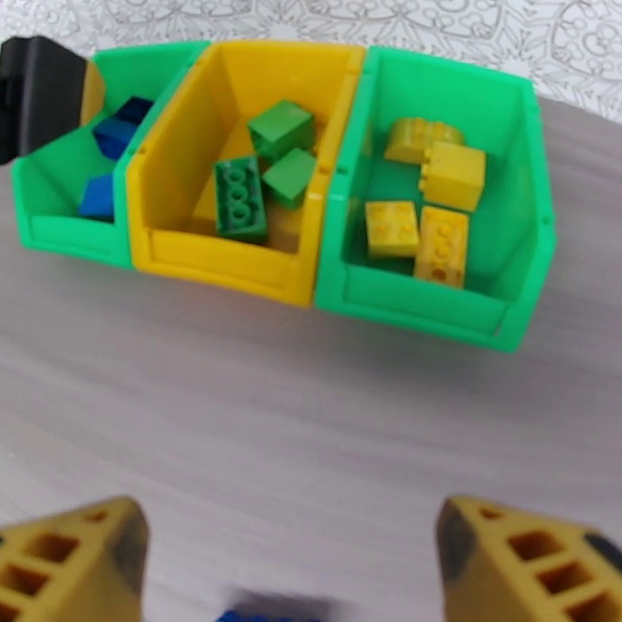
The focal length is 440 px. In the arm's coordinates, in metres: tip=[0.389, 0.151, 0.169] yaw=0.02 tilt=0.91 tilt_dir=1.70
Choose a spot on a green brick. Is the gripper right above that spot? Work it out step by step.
Green brick: pixel (286, 178)
Where the gripper would land: (339, 504)
Offset right in the image ≈ -0.028 m
Offset up in the image ≈ 0.211 m
Image right, in the arm's axes = (cos(yaw), sin(yaw)) = (cos(0.02), sin(0.02)) = (1.000, 0.020)
Image up, in the arm's axes = (-sin(yaw), cos(yaw)) = (-0.020, 1.000)
Move = offset right × image right + offset up × image up = -0.028 × (1.000, 0.020) + 0.211 × (-0.020, 1.000) = (-0.032, 0.210) m
Goal = tip + move = (0.389, 0.151) + (-0.032, 0.210) = (0.357, 0.361) m
Length of the move = √((-0.032)² + 0.210²) = 0.212 m
Lined up (within 0.02 m)? 0.212 ≥ 0.02, so no
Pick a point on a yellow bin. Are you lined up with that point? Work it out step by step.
Yellow bin: pixel (237, 80)
Where the gripper would land: (339, 504)
Offset right in the image ≈ -0.064 m
Offset up in the image ≈ 0.299 m
Image right, in the arm's axes = (cos(yaw), sin(yaw)) = (cos(0.02), sin(0.02)) = (1.000, 0.020)
Image up, in the arm's axes = (-sin(yaw), cos(yaw)) = (-0.020, 1.000)
Move = offset right × image right + offset up × image up = -0.064 × (1.000, 0.020) + 0.299 × (-0.020, 1.000) = (-0.070, 0.298) m
Goal = tip + move = (0.389, 0.151) + (-0.070, 0.298) = (0.319, 0.449) m
Length of the move = √((-0.070)² + 0.298²) = 0.306 m
Lined up (within 0.02 m)? 0.306 ≥ 0.02, so no
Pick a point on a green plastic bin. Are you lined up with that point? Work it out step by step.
Green plastic bin: pixel (490, 105)
Where the gripper would land: (339, 504)
Offset right in the image ≈ 0.123 m
Offset up in the image ≈ 0.246 m
Image right, in the arm's axes = (cos(yaw), sin(yaw)) = (cos(0.02), sin(0.02)) = (1.000, 0.020)
Image up, in the arm's axes = (-sin(yaw), cos(yaw)) = (-0.020, 1.000)
Move = offset right × image right + offset up × image up = 0.123 × (1.000, 0.020) + 0.246 × (-0.020, 1.000) = (0.118, 0.248) m
Goal = tip + move = (0.389, 0.151) + (0.118, 0.248) = (0.507, 0.399) m
Length of the move = √(0.118² + 0.248²) = 0.275 m
Lined up (within 0.02 m)? 0.275 ≥ 0.02, so no
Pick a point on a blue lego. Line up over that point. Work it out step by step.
Blue lego: pixel (96, 205)
Where the gripper would land: (339, 504)
Offset right in the image ≈ -0.168 m
Offset up in the image ≈ 0.197 m
Image right, in the arm's axes = (cos(yaw), sin(yaw)) = (cos(0.02), sin(0.02)) = (1.000, 0.020)
Image up, in the arm's axes = (-sin(yaw), cos(yaw)) = (-0.020, 1.000)
Move = offset right × image right + offset up × image up = -0.168 × (1.000, 0.020) + 0.197 × (-0.020, 1.000) = (-0.172, 0.194) m
Goal = tip + move = (0.389, 0.151) + (-0.172, 0.194) = (0.217, 0.345) m
Length of the move = √((-0.172)² + 0.194²) = 0.259 m
Lined up before the move (within 0.02 m)? 0.259 ≥ 0.02, so no
